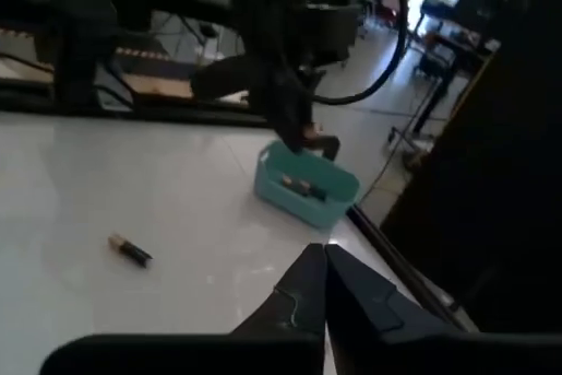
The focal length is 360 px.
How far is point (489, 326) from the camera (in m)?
1.64
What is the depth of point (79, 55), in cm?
48.7
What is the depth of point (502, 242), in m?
1.51
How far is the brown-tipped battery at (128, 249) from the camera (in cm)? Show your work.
Real span ~ 5.0 cm
Edge pixels: (109, 237), (148, 262)
Span in pixels = sqrt((148 - 109)**2 + (262 - 237)**2) = 46 px
Distance = focal length * real span / span in pixels = 360 * 5.0 / 46 = 39.1 cm
